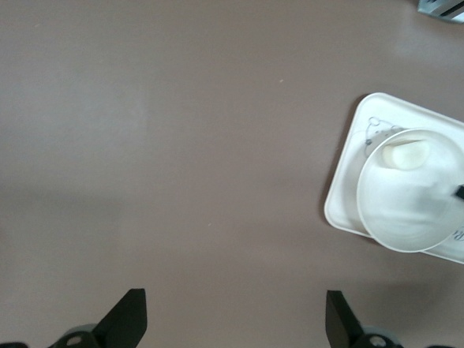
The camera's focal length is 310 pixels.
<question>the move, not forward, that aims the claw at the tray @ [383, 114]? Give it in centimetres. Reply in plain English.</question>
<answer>21.2 centimetres to the right and 15.7 centimetres up to line up with the tray.</answer>
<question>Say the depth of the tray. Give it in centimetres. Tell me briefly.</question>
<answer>Estimated at 48.0 centimetres.</answer>
